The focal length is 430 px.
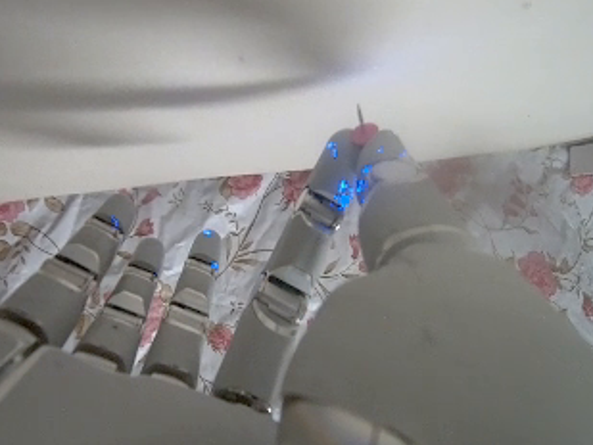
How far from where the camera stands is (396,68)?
0.158 m

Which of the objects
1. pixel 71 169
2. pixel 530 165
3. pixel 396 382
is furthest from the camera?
pixel 530 165

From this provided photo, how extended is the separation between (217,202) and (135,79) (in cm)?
41.8

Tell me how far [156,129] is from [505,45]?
13.1cm

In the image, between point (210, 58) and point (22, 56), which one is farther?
point (210, 58)

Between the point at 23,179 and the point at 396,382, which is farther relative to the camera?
the point at 23,179

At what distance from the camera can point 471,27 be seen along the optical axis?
0.134 m

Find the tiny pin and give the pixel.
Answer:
[363,133]

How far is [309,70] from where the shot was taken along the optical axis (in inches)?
5.71

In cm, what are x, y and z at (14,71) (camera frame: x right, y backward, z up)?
(-7.4, -10.7, 3.6)

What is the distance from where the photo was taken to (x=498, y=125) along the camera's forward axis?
1.069ft

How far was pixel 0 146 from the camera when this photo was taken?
0.567ft

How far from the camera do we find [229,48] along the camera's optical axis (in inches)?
4.64

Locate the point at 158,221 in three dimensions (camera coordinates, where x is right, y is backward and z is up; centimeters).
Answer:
(-17.1, -51.0, 0.0)

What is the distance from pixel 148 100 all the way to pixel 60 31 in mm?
56

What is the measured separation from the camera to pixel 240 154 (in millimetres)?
293

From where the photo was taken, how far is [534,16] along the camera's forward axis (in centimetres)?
13.4

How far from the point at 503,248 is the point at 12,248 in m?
0.660
